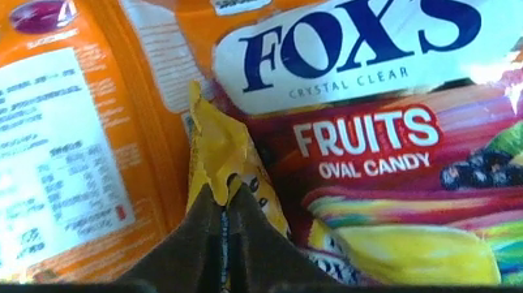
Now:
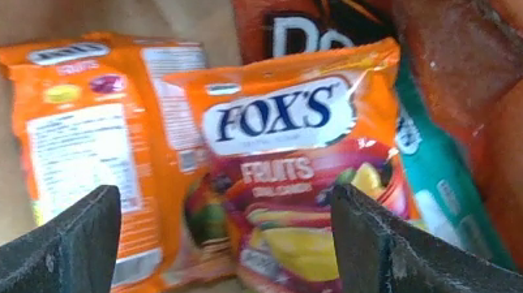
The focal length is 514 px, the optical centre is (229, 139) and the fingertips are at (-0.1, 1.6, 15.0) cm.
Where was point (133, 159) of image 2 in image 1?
[108, 140]
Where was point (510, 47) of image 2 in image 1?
out of view
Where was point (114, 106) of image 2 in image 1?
[61, 53]
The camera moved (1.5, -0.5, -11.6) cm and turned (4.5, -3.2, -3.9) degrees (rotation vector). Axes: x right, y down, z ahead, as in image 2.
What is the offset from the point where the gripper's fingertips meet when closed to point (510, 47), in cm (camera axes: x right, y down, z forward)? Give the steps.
Match in image 1: out of view, so can't triangulate
Estimated depth ~ 20.2 cm
Right of the camera ~ 11.2 cm
Down from the camera ~ -3.7 cm
Offset = (right, down, depth) - fingertips = (11.2, -3.7, 20.2) - (-0.1, 1.6, 15.0) = (11.3, -5.3, 5.2) cm
Between the fingers? no
